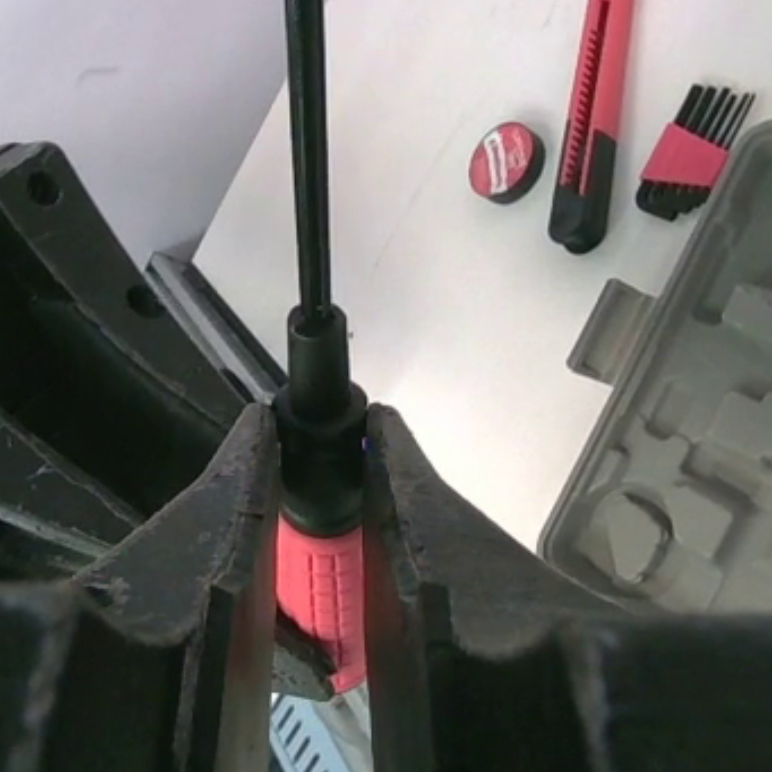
Operator: Compared with 2.1 centimeters, is the small round red disc at (510, 157) narrower?
A. No
B. Yes
Robot: A. No
Operator: In camera-relative terms, what left/right, up/down and forward/back movement carries the small round red disc at (510, 157) to the position of the red-and-black utility knife at (594, 112)?
A. 3 centimeters to the right / 1 centimeter up / 4 centimeters back
B. 3 centimeters to the left / 1 centimeter up / 4 centimeters back
Robot: A. 3 centimeters to the right / 1 centimeter up / 4 centimeters back
